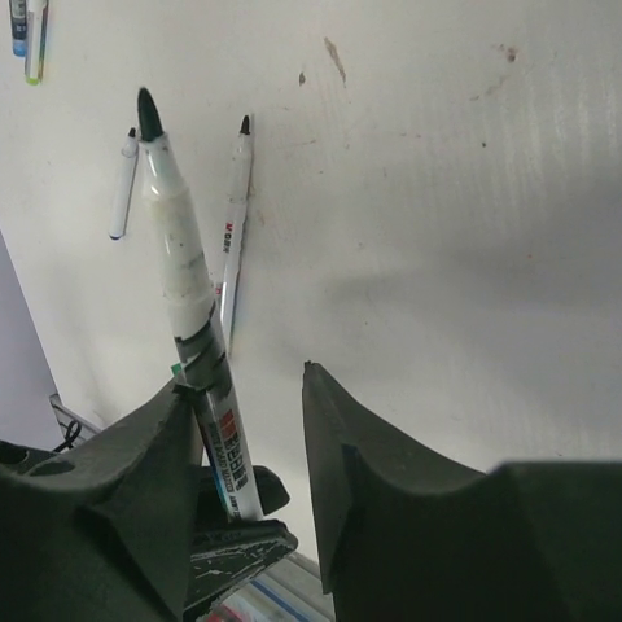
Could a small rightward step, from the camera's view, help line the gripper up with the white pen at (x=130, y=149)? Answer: no
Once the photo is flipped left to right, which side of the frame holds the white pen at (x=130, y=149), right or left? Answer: right
